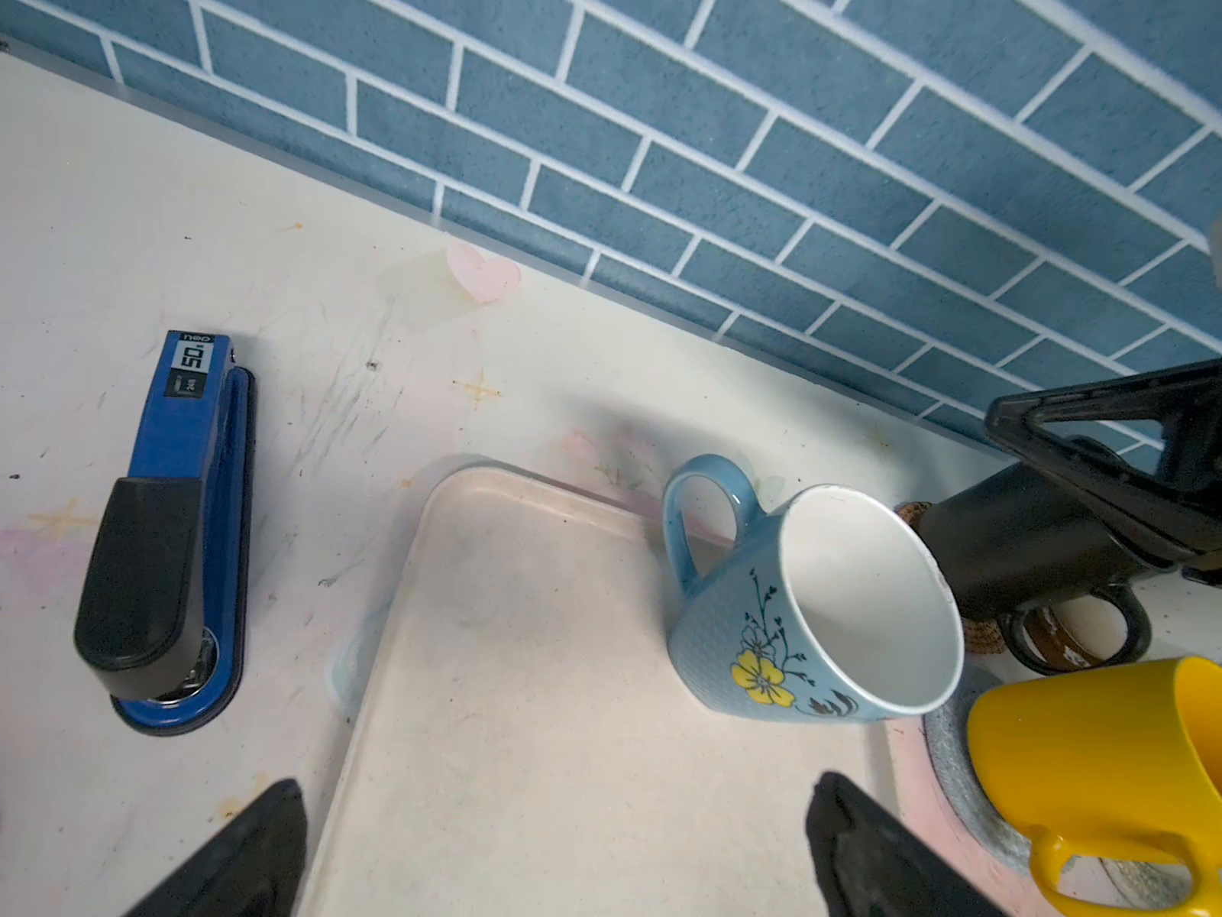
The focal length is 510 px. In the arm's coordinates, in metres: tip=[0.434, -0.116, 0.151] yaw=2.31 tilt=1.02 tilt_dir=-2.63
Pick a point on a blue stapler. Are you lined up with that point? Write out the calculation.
Blue stapler: pixel (174, 539)
Spot straight below the gripper: (428, 809)
Offset right in the image ≈ -0.100 m
Offset up in the image ≈ 0.073 m
Image right, in the arm's axes = (cos(yaw), sin(yaw)) = (cos(2.31), sin(2.31)) = (-0.674, 0.739)
Image up, in the arm's axes = (-sin(yaw), cos(yaw)) = (-0.739, -0.674)
Move = offset right · image right + offset up · image up = -0.100 · (-0.674, 0.739) + 0.073 · (-0.739, -0.674) = (0.013, -0.123) m
New position = tip + move = (0.434, -0.116) + (0.013, -0.123) = (0.447, -0.239) m
Distance to move = √(0.013² + (-0.123)²) = 0.124 m
Lined up (within 0.02 m)? 0.124 ≥ 0.02, so no
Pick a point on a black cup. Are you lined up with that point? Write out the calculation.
Black cup: pixel (991, 547)
Spot straight below the gripper: (428, 809)
Offset right in the image ≈ 0.320 m
Offset up in the image ≈ 0.130 m
Image right, in the arm's axes = (cos(yaw), sin(yaw)) = (cos(2.31), sin(2.31)) = (-0.674, 0.739)
Image up, in the arm's axes = (-sin(yaw), cos(yaw)) = (-0.739, -0.674)
Move = offset right · image right + offset up · image up = 0.320 · (-0.674, 0.739) + 0.130 · (-0.739, -0.674) = (-0.312, 0.149) m
New position = tip + move = (0.434, -0.116) + (-0.312, 0.149) = (0.122, 0.033) m
Distance to move = √((-0.312)² + 0.149²) = 0.346 m
Lined up (within 0.02 m)? 0.346 ≥ 0.02, so no
